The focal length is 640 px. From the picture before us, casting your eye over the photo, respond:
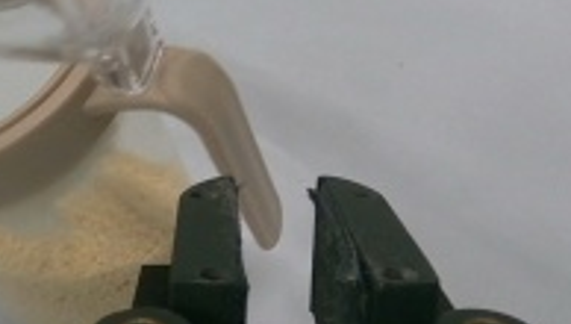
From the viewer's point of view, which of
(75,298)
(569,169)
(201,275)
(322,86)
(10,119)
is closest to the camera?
(201,275)

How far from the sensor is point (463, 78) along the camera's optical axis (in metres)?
0.25

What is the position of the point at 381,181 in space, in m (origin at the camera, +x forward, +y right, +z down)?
(0.223, 0.032, 0.007)

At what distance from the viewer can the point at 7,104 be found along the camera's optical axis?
0.935 ft

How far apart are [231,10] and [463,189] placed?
0.464ft

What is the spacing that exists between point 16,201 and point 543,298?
5.71 inches

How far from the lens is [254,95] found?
10.24 inches

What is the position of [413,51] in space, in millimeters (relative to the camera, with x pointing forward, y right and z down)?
(259, 49, -43)

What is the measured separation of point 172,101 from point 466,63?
0.474 ft

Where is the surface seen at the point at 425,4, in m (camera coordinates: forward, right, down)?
(0.275, 0.057, -0.065)

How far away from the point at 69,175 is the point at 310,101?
12.2 centimetres

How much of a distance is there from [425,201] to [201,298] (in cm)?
14.9

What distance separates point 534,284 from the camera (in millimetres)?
190

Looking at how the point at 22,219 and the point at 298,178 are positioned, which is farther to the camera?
the point at 298,178

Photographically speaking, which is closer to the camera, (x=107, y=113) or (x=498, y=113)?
(x=107, y=113)

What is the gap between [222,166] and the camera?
0.16m

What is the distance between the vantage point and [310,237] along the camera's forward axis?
0.21 meters

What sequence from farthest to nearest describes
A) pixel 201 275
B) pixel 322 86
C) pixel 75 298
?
pixel 322 86 > pixel 75 298 > pixel 201 275

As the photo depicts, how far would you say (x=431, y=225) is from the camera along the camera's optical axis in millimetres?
208

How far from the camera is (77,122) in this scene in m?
0.14

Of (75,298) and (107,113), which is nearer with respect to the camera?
(107,113)

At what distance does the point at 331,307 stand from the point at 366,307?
0.049 ft

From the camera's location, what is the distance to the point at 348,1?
0.29 meters
